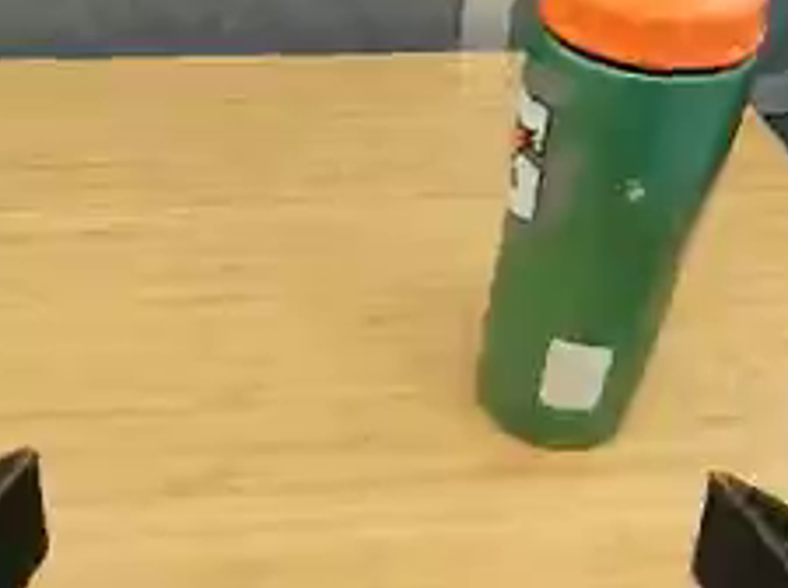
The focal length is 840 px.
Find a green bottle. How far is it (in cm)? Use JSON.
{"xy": [642, 43], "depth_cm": 24.3}
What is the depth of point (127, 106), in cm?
57.3
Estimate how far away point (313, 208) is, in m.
0.493
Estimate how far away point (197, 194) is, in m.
0.500
